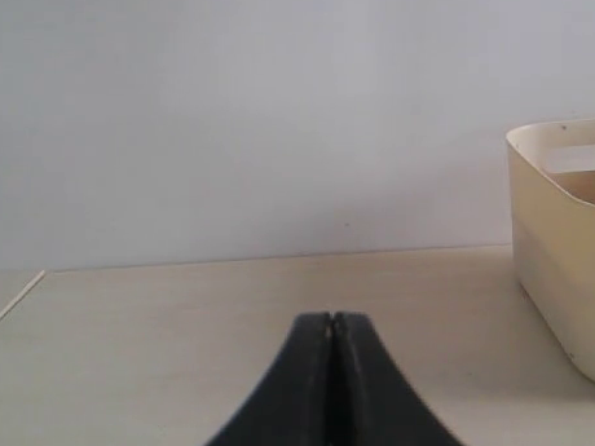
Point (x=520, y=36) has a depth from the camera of 59.9 cm.
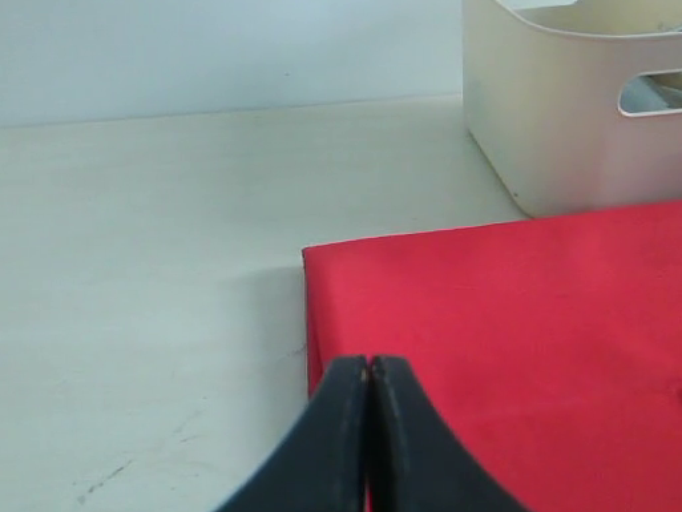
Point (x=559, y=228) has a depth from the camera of 42.8 cm.
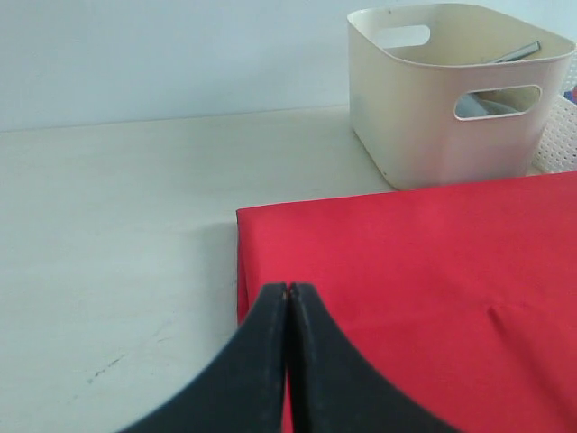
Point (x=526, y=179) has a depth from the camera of 45.1 cm.
